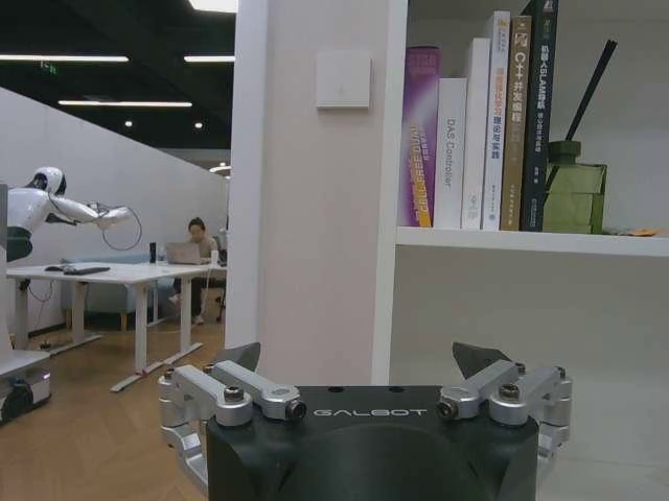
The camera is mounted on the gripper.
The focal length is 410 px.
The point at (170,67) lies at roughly 5.444 m from the camera.
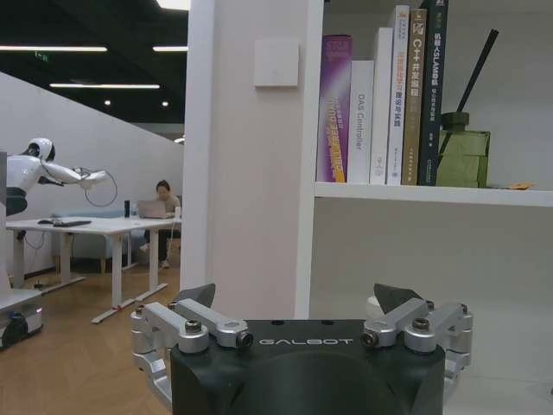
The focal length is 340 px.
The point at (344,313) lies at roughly 0.652 m from the camera.
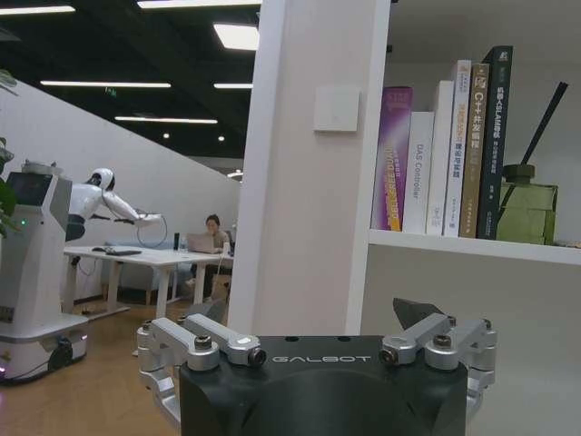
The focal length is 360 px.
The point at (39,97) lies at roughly 3.282 m from the camera.
